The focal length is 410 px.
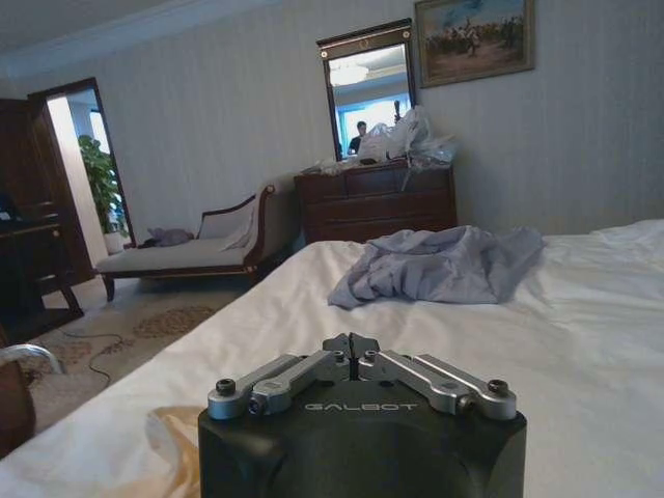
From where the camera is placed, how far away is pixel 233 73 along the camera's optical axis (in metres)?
3.560

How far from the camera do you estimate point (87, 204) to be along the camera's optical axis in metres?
4.725

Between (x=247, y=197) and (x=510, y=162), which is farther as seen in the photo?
(x=247, y=197)

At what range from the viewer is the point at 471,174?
3191mm

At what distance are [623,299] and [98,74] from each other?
464.4cm

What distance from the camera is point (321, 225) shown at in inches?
124.25

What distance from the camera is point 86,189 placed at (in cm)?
472.0

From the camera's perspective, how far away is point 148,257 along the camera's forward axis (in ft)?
11.261

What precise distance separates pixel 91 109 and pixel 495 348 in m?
4.882

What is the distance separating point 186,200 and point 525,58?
316.4 cm

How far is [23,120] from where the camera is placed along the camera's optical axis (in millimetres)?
4033

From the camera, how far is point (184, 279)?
399.8 centimetres

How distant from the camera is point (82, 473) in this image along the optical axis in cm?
49.9

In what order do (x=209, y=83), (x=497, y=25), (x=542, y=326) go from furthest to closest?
(x=209, y=83) → (x=497, y=25) → (x=542, y=326)

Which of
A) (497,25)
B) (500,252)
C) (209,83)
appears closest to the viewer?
(500,252)

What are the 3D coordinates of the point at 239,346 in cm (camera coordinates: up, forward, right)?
(-18.6, 79.9, -17.3)

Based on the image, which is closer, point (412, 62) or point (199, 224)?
point (412, 62)

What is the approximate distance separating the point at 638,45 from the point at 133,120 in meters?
4.189

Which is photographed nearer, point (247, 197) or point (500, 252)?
point (500, 252)

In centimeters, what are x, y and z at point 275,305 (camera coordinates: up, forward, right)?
(-13.5, 102.0, -13.0)

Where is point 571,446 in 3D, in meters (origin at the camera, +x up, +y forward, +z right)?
(-0.211, 0.435, 0.264)

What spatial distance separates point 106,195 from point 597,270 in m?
5.233

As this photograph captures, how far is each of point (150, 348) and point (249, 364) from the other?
206.4cm
